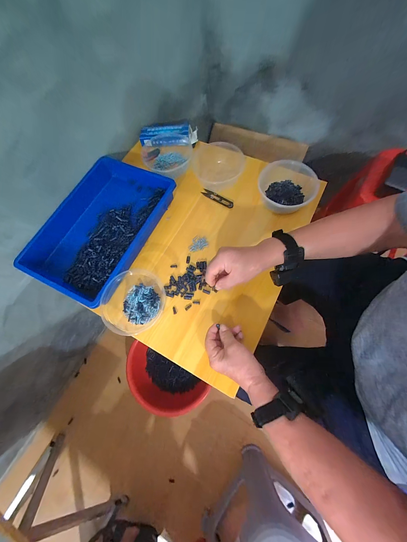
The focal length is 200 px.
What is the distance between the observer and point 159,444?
2.713 ft

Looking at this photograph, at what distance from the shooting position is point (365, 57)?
1.923 ft

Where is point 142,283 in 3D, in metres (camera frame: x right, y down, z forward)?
(-0.148, 0.029, 0.483)

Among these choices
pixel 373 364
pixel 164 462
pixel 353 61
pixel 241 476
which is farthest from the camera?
pixel 164 462

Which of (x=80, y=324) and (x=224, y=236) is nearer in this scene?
(x=224, y=236)

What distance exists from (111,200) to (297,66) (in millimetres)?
686

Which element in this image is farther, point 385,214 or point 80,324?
point 80,324

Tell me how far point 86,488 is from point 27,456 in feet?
1.04

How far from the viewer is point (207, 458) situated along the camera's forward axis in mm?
788

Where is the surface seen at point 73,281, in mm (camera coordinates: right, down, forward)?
(-316, 26, 487)

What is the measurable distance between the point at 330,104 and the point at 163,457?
1.48m

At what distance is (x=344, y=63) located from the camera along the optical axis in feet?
1.96

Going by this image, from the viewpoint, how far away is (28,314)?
59.4 centimetres

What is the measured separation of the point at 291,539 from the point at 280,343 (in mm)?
552

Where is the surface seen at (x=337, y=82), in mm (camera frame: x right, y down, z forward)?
(430, -608, 648)

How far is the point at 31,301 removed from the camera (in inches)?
22.63

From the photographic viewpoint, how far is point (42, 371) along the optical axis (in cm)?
83.5

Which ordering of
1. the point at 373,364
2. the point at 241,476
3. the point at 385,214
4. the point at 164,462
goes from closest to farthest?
the point at 373,364 → the point at 385,214 → the point at 241,476 → the point at 164,462

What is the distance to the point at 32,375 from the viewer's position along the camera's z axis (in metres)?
0.81

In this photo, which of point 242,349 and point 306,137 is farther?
point 306,137

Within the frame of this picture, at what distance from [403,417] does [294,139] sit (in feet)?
3.22

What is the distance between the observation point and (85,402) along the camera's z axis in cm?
89.3

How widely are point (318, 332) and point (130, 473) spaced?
0.96 m
